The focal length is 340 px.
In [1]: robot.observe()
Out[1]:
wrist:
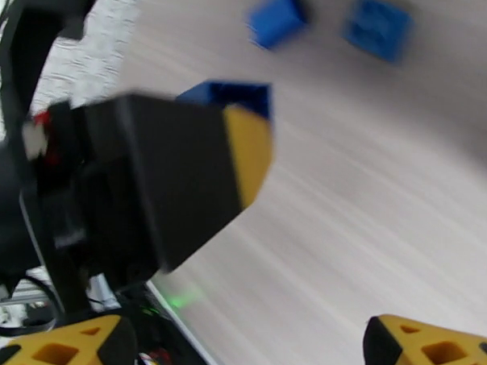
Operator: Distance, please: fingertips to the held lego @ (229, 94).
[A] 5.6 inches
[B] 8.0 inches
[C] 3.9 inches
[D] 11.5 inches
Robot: [C] 3.9 inches
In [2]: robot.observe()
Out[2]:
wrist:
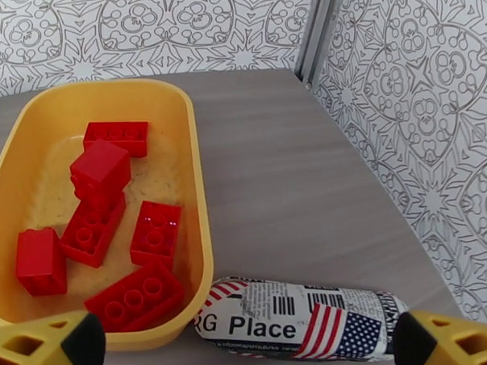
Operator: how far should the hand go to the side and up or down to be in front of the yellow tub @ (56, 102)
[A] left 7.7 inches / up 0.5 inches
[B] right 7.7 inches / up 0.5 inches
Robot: [A] left 7.7 inches / up 0.5 inches
